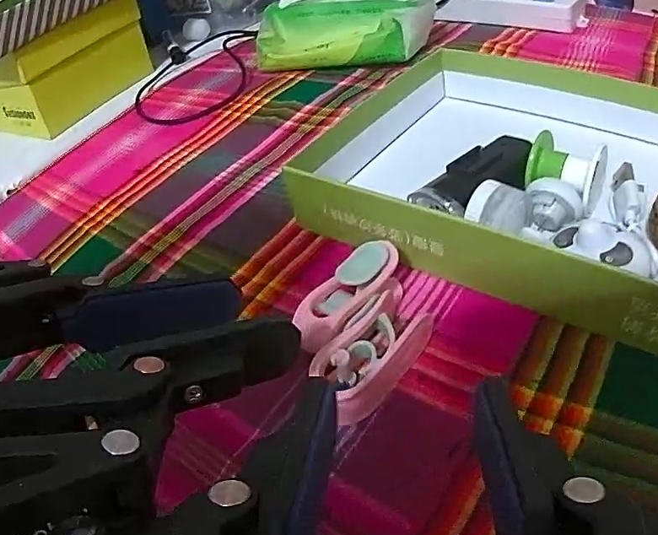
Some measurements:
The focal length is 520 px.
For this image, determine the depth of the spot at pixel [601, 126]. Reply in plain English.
It's roughly 26 cm from the lens.
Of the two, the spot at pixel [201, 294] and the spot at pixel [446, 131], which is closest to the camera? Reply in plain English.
That's the spot at pixel [201, 294].
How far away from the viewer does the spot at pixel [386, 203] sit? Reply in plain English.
Maybe 19 cm.
